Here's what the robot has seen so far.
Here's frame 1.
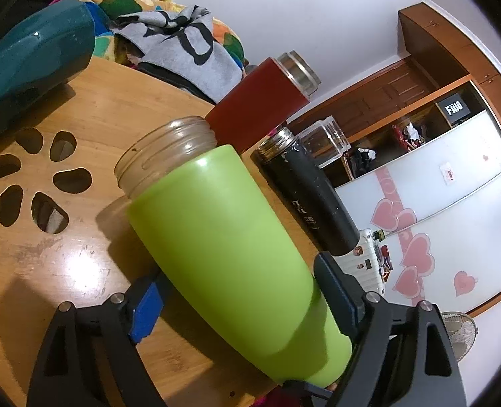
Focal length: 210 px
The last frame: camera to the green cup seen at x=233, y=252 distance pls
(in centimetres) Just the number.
8.0
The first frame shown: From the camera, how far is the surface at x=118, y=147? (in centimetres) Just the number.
12.4
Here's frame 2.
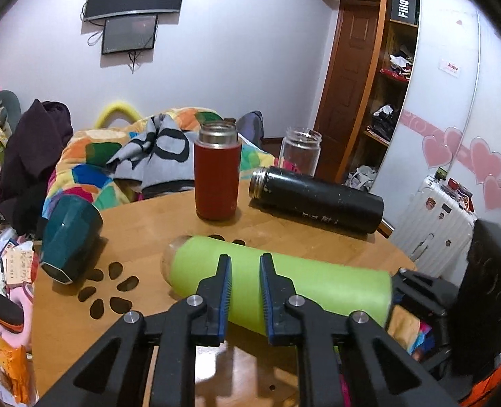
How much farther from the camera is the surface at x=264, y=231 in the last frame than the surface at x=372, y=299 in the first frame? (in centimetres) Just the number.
21.6
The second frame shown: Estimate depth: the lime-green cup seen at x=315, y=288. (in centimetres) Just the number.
11.2
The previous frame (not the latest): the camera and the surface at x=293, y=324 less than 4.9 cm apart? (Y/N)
N
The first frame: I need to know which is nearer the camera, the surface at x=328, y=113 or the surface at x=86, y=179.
surface at x=86, y=179
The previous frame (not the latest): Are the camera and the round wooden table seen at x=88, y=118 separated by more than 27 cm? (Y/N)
N
